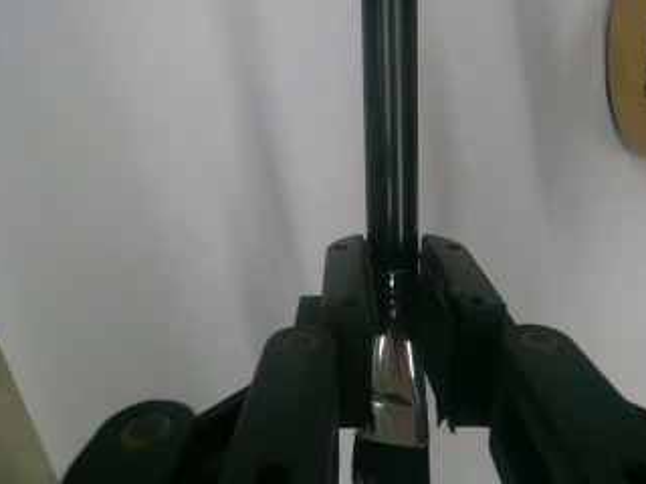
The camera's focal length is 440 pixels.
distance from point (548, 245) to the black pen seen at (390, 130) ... 13.4 cm
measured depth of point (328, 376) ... 6.1 cm
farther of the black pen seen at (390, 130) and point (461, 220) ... Point (461, 220)
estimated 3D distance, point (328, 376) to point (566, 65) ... 16.9 cm
